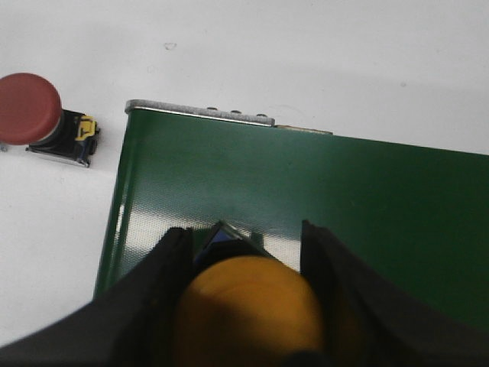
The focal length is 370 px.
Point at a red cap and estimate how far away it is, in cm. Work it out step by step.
Location: (31, 110)
Endpoints: (30, 73), (30, 142)
Span in the image = 142 - 73 = 69 px
Physical span ≈ 3.6 cm
Distance = focal length * physical span / span in the image = 370 * 3.6 / 69 = 19.3 cm
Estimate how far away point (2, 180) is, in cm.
25.4
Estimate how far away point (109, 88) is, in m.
0.27
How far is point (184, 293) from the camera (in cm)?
10.7
